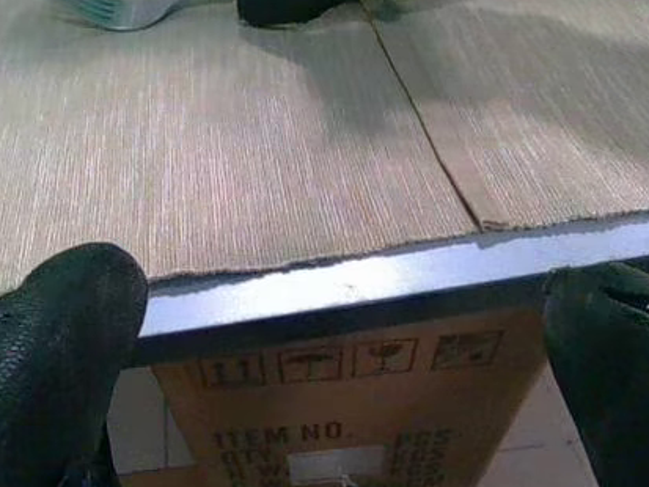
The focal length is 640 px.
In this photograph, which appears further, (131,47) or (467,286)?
(131,47)

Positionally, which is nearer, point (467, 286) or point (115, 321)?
point (115, 321)

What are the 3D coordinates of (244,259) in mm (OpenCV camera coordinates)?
(-26, 5, 210)

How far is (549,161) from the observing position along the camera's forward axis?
0.777 ft

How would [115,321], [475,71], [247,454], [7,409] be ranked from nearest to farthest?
1. [7,409]
2. [115,321]
3. [475,71]
4. [247,454]

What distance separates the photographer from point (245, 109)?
9.93 inches

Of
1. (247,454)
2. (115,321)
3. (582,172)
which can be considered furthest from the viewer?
(247,454)

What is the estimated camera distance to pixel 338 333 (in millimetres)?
205

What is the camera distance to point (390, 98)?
0.841 feet

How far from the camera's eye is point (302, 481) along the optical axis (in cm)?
73.9

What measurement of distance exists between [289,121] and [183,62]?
0.197 ft

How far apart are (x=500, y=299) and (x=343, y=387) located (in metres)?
0.358

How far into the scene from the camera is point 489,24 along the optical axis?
285 mm

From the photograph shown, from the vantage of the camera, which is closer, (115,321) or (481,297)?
(115,321)

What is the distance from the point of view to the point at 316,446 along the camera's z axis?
66.0cm

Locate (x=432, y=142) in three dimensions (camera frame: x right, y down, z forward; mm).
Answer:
(40, -38, 242)

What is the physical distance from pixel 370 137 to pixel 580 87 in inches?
3.53

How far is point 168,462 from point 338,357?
429mm

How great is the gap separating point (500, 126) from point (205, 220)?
0.386 feet

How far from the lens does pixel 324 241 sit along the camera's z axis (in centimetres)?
21.5

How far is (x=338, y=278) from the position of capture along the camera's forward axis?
8.13 inches

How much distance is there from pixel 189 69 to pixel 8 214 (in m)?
0.096

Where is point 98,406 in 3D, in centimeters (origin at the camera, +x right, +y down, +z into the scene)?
(-3.0, 2.1, 8.3)
